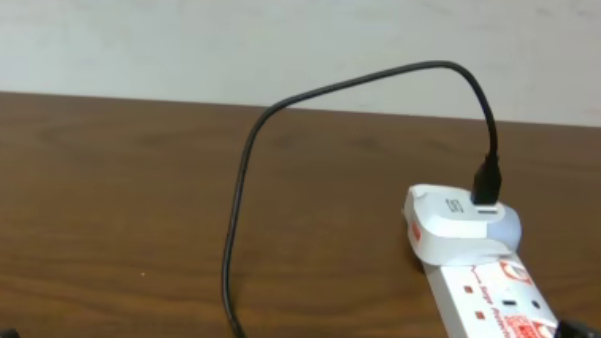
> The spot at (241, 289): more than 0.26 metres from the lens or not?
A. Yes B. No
A.
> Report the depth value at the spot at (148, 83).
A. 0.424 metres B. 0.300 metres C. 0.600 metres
C.
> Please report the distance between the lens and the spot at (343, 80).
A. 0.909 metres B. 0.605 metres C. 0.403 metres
B.
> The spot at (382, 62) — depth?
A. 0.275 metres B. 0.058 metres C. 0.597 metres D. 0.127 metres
C.
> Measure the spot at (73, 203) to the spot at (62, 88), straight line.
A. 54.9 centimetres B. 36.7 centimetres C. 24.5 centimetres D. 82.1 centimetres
C.
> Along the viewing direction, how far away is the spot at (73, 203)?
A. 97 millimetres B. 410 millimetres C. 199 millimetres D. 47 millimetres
B.
